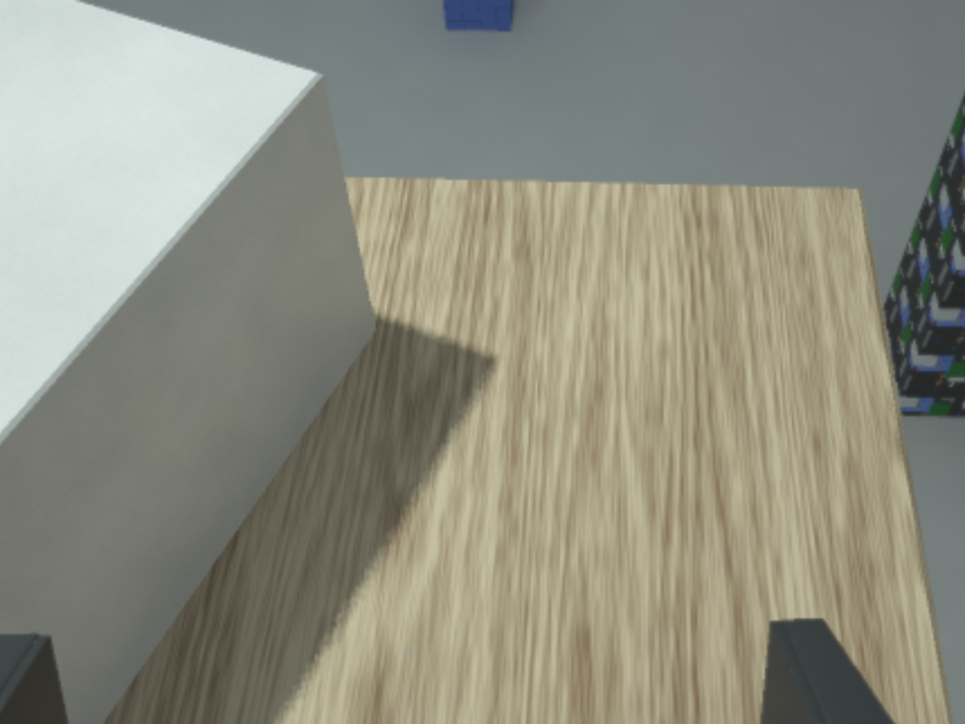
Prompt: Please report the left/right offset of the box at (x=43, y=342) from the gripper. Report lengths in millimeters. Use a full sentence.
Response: The left-right offset of the box at (x=43, y=342) with respect to the end effector is 67 mm left.

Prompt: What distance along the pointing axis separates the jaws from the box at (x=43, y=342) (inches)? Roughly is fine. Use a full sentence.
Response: To be level with the box at (x=43, y=342), the gripper must still advance 3 in.

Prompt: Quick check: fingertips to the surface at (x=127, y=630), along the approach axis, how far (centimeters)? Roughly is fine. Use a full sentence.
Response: The along-axis distance from the fingertips to the surface at (x=127, y=630) works out to 9 cm.

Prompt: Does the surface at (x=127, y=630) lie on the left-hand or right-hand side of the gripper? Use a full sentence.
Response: To bring the tool in line with the surface at (x=127, y=630), nudge it left.

